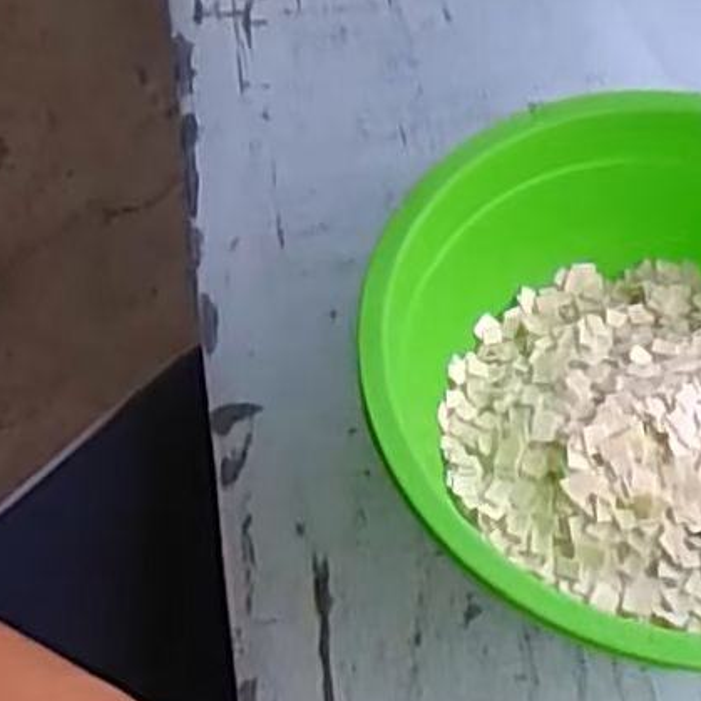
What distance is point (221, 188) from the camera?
639 mm

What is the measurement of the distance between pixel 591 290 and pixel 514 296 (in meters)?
0.042

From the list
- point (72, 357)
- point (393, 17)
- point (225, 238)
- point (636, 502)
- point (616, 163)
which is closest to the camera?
point (636, 502)

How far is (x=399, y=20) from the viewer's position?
715mm

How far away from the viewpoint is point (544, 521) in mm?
492

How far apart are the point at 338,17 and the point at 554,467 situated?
364 mm

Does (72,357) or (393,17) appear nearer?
(393,17)

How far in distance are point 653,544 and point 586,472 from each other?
4.1 centimetres

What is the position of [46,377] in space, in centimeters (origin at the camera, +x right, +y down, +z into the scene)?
(-38.6, 3.2, 150.2)

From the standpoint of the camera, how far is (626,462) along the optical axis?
0.487 meters

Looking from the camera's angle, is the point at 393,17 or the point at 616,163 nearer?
the point at 616,163

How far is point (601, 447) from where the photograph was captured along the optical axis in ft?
1.606

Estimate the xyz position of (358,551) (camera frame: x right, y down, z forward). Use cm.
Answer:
(0.5, 8.9, 52.0)

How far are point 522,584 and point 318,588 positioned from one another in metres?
0.135

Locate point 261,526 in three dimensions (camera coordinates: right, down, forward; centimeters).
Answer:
(-3.9, 7.9, 52.9)

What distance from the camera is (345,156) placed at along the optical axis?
0.647 metres

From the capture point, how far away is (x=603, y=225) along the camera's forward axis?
1.843ft

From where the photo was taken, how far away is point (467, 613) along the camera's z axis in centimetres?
50.3

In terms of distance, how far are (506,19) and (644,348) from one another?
0.931ft

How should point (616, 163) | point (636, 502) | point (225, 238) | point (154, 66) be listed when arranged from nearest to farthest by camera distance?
point (636, 502)
point (616, 163)
point (225, 238)
point (154, 66)

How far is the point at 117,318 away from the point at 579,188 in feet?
3.460

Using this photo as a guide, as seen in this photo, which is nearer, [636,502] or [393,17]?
[636,502]

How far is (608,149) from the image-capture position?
0.532 meters
